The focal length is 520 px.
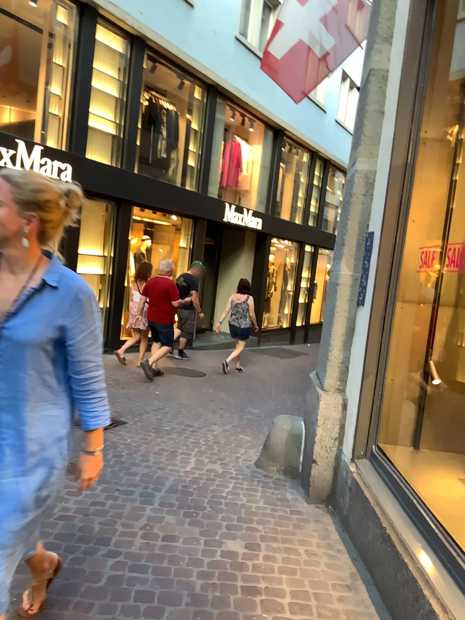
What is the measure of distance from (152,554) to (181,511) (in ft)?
1.71

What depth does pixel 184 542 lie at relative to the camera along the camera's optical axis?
260cm

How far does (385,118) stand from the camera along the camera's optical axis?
294cm

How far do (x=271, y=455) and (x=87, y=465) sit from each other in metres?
2.37

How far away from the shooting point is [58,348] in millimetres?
1512

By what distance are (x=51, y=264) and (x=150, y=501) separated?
197 cm

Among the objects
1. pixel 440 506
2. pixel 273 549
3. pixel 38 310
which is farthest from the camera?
pixel 273 549

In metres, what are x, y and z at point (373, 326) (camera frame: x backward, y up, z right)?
(-2.97, -0.14, 0.82)

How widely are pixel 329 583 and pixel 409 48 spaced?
280 cm

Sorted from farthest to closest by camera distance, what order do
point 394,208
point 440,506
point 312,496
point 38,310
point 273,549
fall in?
point 312,496 > point 394,208 > point 273,549 > point 440,506 > point 38,310

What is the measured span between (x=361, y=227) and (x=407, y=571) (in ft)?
6.23

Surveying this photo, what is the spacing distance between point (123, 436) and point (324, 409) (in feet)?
6.05

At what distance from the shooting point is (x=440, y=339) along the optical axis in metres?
2.92

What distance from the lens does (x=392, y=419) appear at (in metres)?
3.00

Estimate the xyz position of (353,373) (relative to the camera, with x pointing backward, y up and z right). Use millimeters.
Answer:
(-3240, -439, 767)

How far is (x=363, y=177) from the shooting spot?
10.6ft

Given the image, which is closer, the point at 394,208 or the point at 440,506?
the point at 440,506

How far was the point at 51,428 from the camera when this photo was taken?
150cm

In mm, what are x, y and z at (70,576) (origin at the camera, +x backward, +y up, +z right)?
(-2234, -1185, -700)

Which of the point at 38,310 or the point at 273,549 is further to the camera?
the point at 273,549

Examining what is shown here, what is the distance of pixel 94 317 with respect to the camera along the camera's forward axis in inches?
61.7

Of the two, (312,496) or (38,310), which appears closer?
(38,310)

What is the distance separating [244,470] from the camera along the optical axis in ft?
12.3
